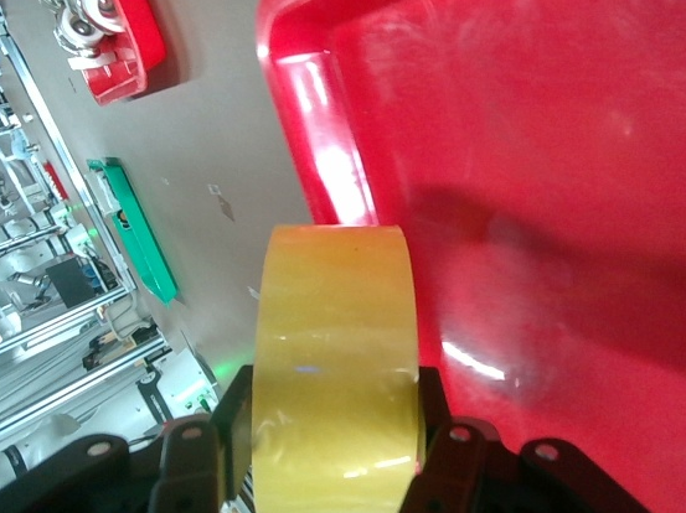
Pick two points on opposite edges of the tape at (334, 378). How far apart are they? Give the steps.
Actual size ~ 4.8 cm
Edge pixels: (253, 369), (418, 369)
Apparent size = 418 - 253 = 165 px
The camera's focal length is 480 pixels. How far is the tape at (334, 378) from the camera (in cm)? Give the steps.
Depth = focal length * actual size / apparent size = 480 * 4.8 / 165 = 14.0 cm
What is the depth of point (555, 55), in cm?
15.4
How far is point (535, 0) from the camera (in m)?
0.151
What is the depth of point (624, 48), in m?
0.137
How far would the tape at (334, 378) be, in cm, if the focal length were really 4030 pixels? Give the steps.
Depth = focal length * actual size / apparent size = 4030 * 4.8 / 165 = 117.2 cm
